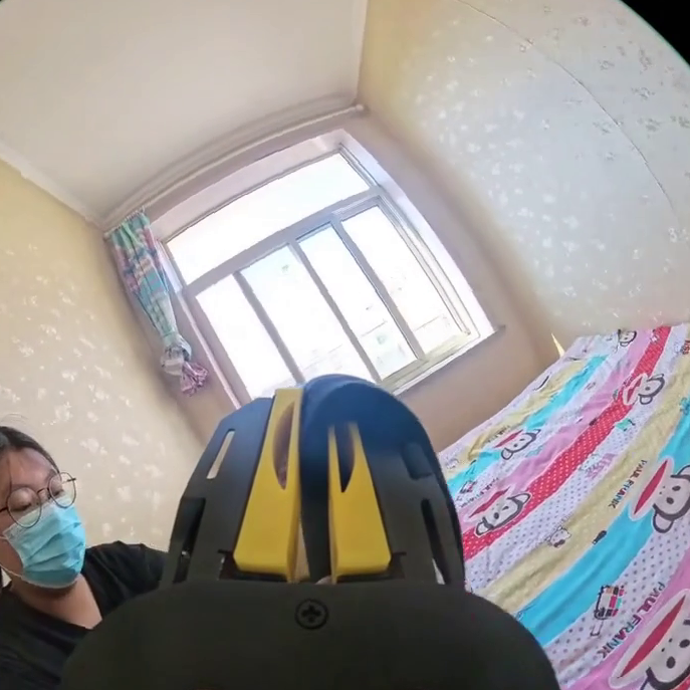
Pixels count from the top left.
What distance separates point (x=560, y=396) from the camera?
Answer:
1.06 metres
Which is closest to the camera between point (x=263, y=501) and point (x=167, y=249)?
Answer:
Point (x=263, y=501)
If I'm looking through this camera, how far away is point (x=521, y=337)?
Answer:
1.86 metres
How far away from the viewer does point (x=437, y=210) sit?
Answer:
1.95 metres
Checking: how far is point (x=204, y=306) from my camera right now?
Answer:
1.88 metres
